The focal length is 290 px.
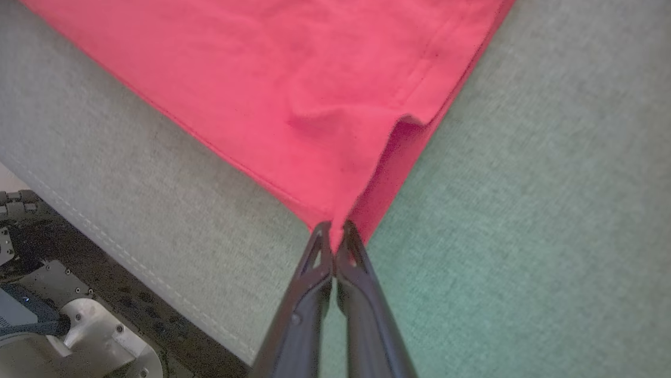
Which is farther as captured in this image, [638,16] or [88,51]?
[88,51]

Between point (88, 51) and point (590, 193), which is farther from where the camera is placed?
point (88, 51)

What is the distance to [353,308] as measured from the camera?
0.068 meters

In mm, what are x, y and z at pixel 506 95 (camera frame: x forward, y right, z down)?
(123, 70, -39)

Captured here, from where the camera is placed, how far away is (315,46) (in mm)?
129

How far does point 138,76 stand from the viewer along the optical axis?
139 mm

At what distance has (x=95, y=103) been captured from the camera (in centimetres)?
15.5

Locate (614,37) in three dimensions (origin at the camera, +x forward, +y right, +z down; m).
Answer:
(0.121, 0.115, -0.063)

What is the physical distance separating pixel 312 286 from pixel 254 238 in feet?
0.233

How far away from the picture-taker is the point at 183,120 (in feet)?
0.440

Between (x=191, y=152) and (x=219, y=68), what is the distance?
42 mm

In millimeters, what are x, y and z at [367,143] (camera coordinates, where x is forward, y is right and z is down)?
(110, 12, -17)

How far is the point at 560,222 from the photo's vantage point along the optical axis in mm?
116

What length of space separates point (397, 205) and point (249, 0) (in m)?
0.114

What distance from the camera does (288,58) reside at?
5.19 inches

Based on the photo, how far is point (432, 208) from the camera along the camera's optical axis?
0.405ft

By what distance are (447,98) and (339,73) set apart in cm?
4.6

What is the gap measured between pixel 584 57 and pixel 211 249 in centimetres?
18.4

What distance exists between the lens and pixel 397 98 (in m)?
0.122

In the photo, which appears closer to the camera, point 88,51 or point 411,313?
point 411,313

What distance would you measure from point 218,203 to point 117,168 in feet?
0.207
